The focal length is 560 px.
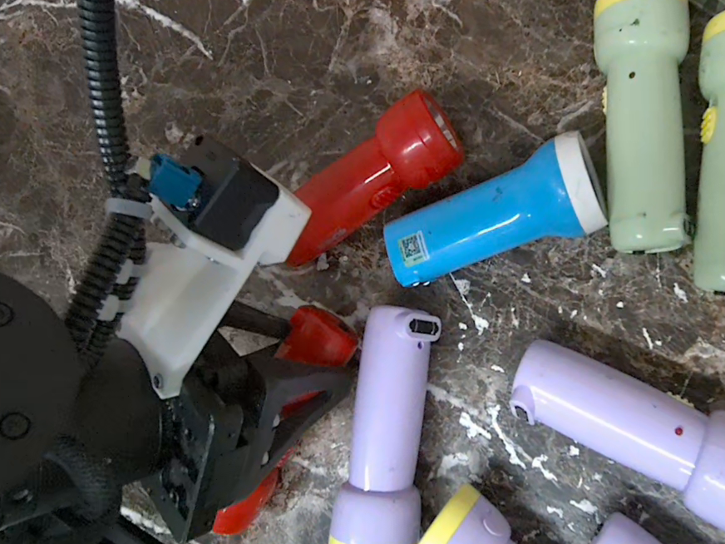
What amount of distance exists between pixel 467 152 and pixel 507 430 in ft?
0.487

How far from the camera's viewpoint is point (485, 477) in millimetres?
295

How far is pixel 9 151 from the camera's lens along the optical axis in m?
0.499

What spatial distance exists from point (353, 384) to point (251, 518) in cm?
8.6

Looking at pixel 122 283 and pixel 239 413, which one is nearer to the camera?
pixel 122 283

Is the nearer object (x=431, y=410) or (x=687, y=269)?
(x=687, y=269)

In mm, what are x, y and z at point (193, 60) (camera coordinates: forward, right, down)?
(424, -113, -139)

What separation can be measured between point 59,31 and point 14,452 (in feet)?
1.393

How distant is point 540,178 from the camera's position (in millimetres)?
254

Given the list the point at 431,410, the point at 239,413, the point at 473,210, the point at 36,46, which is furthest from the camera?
the point at 36,46

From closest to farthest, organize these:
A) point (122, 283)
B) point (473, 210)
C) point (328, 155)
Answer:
1. point (122, 283)
2. point (473, 210)
3. point (328, 155)

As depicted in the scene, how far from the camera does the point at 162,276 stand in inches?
9.30

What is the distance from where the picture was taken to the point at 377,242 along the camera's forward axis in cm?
34.2

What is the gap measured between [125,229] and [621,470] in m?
0.239

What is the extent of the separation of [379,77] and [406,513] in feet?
0.777

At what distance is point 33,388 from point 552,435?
0.223m

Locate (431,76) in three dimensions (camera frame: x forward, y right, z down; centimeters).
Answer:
(33.6, 4.4, -11.1)

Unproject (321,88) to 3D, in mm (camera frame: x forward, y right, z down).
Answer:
(372, -23, -111)

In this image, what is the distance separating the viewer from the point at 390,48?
351mm

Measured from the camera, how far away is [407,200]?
0.334 metres

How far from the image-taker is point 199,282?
9.39 inches

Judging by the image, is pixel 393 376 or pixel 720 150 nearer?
pixel 720 150

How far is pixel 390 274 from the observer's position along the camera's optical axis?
1.100ft
